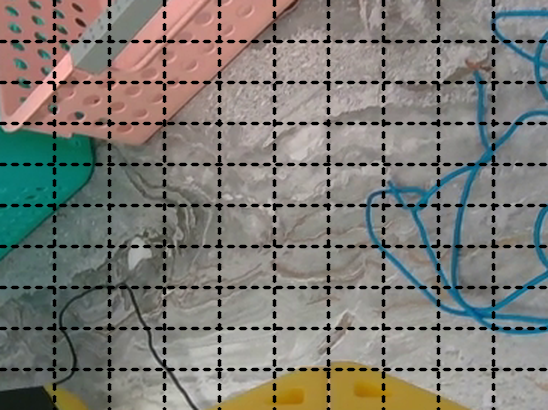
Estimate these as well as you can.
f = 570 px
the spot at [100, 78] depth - 29 centimeters
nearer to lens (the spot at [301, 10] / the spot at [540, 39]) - the spot at [540, 39]
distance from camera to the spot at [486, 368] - 20 centimeters
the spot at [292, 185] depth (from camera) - 28 centimeters
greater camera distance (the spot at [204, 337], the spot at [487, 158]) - the spot at [204, 337]
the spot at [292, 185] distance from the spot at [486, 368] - 12 centimeters
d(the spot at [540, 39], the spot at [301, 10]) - 13 centimeters
